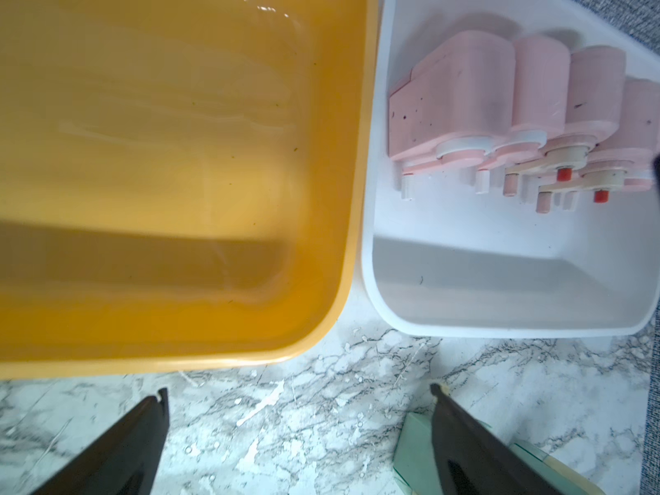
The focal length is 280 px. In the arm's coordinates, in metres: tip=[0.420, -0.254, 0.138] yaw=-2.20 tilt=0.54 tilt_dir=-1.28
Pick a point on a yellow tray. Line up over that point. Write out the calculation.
Yellow tray: pixel (128, 148)
Going straight down, the gripper lands at: (255, 347)
Gap right in the picture ~ -0.070 m
Gap up in the picture ~ 0.112 m
Picture right, in the arm's axes = (cos(yaw), sin(yaw)) = (cos(-2.20), sin(-2.20)) = (-0.589, -0.808)
Picture up, in the arm's axes = (-sin(yaw), cos(yaw)) = (0.808, -0.589)
Move = gap right * picture right + gap up * picture up = -0.070 * (-0.589, -0.808) + 0.112 * (0.808, -0.589) = (0.132, -0.009) m
Goal = tip + move = (0.420, -0.254) + (0.132, -0.009) = (0.552, -0.263) m
Distance to move = sqrt(0.132**2 + (-0.009)**2) = 0.132 m
Lined up to begin with (within 0.02 m)? 0.132 >= 0.02, so no
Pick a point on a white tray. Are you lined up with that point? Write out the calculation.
White tray: pixel (471, 267)
Going straight down, the gripper lands at: (255, 347)
Gap right in the picture ~ 0.238 m
Gap up in the picture ~ 0.028 m
Picture right, in the arm's axes = (cos(yaw), sin(yaw)) = (cos(-2.20), sin(-2.20)) = (-0.589, -0.808)
Picture up, in the arm's axes = (-sin(yaw), cos(yaw)) = (0.808, -0.589)
Move = gap right * picture right + gap up * picture up = 0.238 * (-0.589, -0.808) + 0.028 * (0.808, -0.589) = (-0.118, -0.209) m
Goal = tip + move = (0.420, -0.254) + (-0.118, -0.209) = (0.302, -0.463) m
Distance to move = sqrt((-0.118)**2 + (-0.209)**2) = 0.240 m
Lined up (within 0.02 m)? 0.240 >= 0.02, so no
